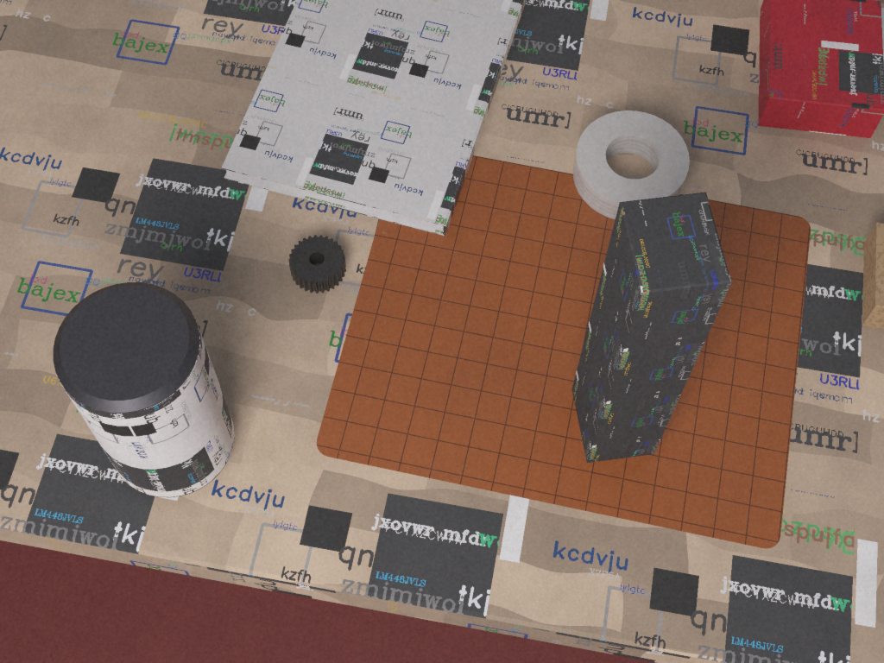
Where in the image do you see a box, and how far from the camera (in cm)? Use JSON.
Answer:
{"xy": [647, 323], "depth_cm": 51.8}

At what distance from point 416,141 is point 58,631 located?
1002 mm

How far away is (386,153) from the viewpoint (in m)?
0.74

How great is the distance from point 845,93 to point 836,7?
67 millimetres

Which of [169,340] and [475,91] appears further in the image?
[475,91]

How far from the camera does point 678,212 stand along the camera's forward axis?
50.9cm

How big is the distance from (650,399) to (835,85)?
27.0 centimetres

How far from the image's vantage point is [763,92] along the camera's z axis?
75.9 centimetres

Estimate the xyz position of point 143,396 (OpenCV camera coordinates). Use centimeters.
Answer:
(-13.2, 2.9, 54.7)

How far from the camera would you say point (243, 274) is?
28.11 inches

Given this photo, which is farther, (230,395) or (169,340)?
(230,395)

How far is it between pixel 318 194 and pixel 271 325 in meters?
0.09

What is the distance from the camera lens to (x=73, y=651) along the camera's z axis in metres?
1.49

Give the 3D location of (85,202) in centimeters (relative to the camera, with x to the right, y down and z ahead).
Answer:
(-21.2, -7.7, 73.5)

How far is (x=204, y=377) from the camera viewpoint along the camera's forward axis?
57.8 cm

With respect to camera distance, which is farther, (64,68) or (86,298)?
(64,68)

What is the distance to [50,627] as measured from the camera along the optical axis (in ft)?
4.93

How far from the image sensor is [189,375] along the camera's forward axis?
1.826 ft
